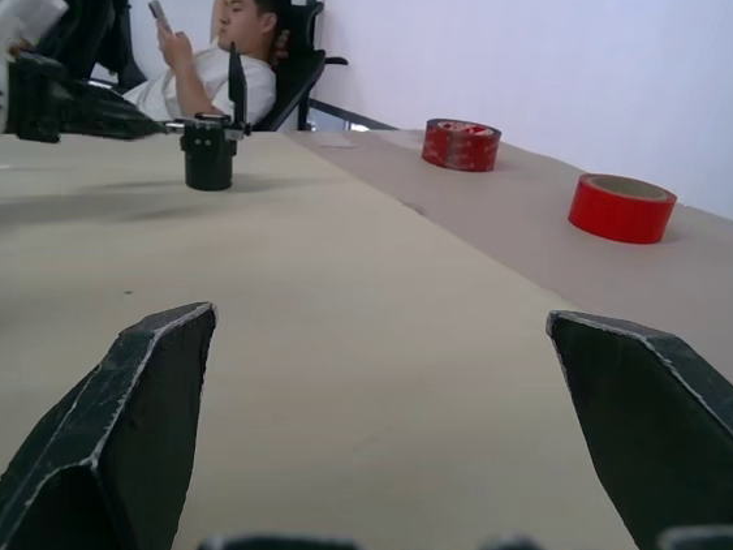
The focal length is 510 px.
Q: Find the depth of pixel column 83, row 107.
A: Approximately 41.3 cm.
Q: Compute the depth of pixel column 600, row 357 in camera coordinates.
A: Approximately 8.7 cm.
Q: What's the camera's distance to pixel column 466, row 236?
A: Approximately 46.7 cm.
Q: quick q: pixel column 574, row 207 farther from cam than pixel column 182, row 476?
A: Yes.
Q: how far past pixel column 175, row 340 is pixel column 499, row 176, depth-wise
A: Approximately 59.2 cm.
